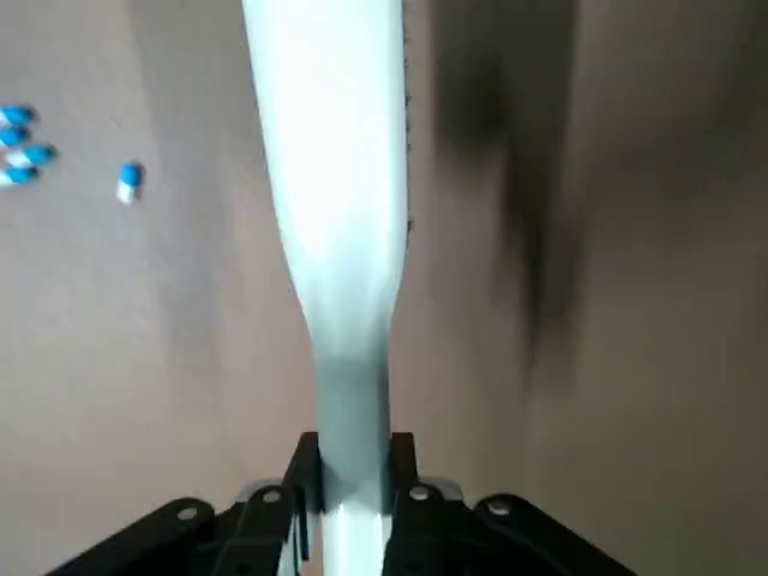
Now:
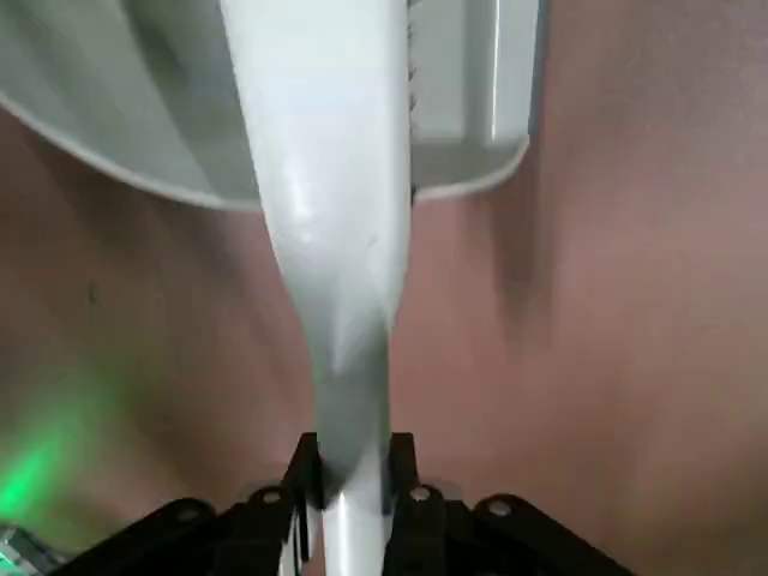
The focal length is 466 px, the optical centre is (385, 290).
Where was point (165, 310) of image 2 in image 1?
out of view
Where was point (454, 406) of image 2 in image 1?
[27, 531]
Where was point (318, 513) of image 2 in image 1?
moved
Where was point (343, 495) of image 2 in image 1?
moved
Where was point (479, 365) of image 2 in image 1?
[36, 492]
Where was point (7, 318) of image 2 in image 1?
out of view
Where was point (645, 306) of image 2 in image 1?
[145, 449]
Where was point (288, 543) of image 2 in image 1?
on the gripper
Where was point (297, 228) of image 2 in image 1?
moved
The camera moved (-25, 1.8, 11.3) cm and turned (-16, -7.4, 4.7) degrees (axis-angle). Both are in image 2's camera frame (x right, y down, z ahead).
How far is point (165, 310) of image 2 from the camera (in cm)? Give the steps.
Same point in image 1: out of view, so can't triangulate
Depth by eye ≈ 26.9 cm
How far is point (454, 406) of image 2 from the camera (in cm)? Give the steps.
Same point in image 1: (27, 531)
Lens distortion: small
Without the rotation = (27, 531) rotated by (16, 7.4, -4.7) degrees = (155, 393)
Shift in x = 155 − 454 = -299 px
Pixels from centre = 155 − 385 = -230 px
Depth = (focal length × move right − pixels from centre × move ahead) / shift = (466 × (-25) − (-230) × 11.3) / (-299) = (-11650 − (-2599)) / (-299) = -9051 / (-299) = 30.3 cm
